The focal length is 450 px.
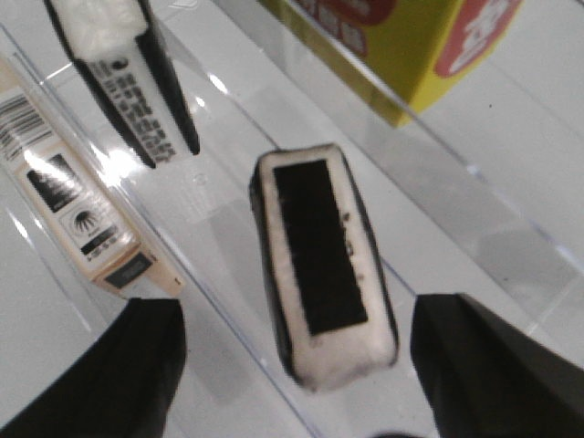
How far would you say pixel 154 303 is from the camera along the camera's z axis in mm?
108

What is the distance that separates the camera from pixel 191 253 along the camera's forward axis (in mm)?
262

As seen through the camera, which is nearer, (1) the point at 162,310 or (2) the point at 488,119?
(1) the point at 162,310

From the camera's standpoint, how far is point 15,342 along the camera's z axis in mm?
244

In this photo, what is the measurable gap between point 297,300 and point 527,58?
0.988 feet

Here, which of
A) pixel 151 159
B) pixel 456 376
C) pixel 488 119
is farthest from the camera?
pixel 488 119

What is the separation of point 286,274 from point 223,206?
0.167 m

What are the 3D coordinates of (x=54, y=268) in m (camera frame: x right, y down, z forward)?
(-0.134, 0.035, 0.259)

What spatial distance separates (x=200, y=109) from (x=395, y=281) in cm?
16.5

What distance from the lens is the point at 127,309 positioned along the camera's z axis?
0.106 meters

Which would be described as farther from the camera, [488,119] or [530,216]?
[488,119]

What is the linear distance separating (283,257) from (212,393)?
0.158 meters

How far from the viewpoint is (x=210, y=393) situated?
238 millimetres

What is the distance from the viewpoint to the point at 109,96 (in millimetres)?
148

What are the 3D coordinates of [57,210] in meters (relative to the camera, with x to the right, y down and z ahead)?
(-0.092, 0.001, 0.180)

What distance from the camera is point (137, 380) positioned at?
8.3 cm

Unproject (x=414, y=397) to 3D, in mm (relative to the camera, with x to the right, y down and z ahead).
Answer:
(67, 100, 240)

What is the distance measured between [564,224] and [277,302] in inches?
9.52

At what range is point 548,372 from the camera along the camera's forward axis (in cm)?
7.8

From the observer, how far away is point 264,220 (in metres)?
0.117

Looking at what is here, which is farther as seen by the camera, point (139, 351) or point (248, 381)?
point (248, 381)

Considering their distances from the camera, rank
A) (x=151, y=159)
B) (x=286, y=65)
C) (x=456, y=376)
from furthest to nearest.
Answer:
(x=151, y=159)
(x=286, y=65)
(x=456, y=376)

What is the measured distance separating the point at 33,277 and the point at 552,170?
32.3cm
